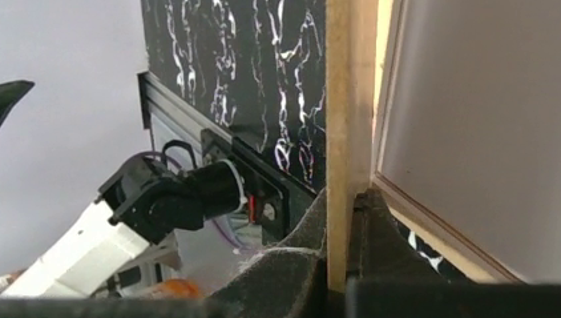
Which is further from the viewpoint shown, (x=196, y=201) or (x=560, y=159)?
(x=196, y=201)

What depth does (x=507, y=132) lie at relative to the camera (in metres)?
0.347

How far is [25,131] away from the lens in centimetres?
87.6

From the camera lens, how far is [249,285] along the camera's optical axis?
85mm

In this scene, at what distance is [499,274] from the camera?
362 mm

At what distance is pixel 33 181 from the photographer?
91.2 centimetres

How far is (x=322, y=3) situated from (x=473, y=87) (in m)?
0.174

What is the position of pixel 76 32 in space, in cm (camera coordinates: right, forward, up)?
(-27.9, 85.3, 17.7)

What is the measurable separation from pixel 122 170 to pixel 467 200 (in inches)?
15.85

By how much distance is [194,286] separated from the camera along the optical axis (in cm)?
94.6

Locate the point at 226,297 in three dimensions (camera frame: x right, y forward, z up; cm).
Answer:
(-0.7, 8.1, -1.9)

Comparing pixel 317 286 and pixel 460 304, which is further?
pixel 317 286

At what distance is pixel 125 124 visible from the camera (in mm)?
948

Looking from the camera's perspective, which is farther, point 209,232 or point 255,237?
point 209,232

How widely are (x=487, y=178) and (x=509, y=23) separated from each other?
106mm

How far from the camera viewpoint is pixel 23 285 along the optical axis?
63.5 centimetres

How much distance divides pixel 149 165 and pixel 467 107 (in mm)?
390
